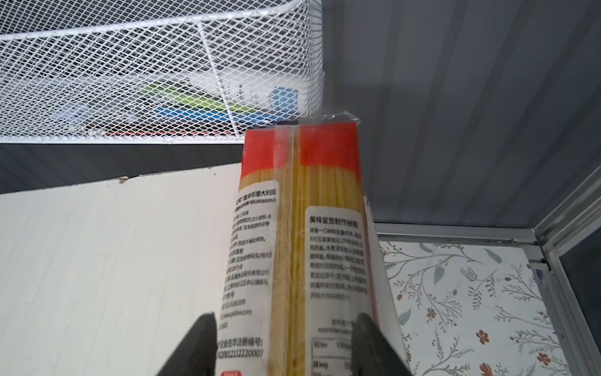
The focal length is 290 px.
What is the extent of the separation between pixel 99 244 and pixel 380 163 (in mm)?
370

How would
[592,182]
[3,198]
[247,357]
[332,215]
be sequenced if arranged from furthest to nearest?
[592,182] → [3,198] → [332,215] → [247,357]

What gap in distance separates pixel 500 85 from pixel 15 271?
1.559 ft

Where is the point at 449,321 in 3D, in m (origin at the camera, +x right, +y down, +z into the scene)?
(0.227, 0.189, 0.481)

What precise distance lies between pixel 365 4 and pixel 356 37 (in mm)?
32

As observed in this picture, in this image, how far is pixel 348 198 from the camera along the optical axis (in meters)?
0.181

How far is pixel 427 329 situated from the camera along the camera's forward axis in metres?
0.479

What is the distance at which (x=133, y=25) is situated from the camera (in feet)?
0.556

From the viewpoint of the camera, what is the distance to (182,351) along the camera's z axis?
0.253 feet

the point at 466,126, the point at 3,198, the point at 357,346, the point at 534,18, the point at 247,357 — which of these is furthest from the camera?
the point at 466,126

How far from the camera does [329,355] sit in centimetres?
13.5

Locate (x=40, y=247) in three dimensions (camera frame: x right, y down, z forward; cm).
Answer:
(-19.4, 4.1, 21.2)

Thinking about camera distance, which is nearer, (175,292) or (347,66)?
(175,292)

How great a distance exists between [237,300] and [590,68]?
0.405 meters

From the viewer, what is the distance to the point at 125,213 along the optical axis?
22.0 cm

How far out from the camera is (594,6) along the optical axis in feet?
0.866

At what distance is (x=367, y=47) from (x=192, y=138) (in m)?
0.201

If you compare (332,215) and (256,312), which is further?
(332,215)

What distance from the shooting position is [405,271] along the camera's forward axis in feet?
1.729

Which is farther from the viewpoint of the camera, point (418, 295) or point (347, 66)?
point (418, 295)

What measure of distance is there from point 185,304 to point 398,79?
0.301 m

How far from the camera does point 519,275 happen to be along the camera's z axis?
0.508 meters

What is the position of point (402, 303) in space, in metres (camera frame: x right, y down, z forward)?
(0.163, 0.172, 0.501)
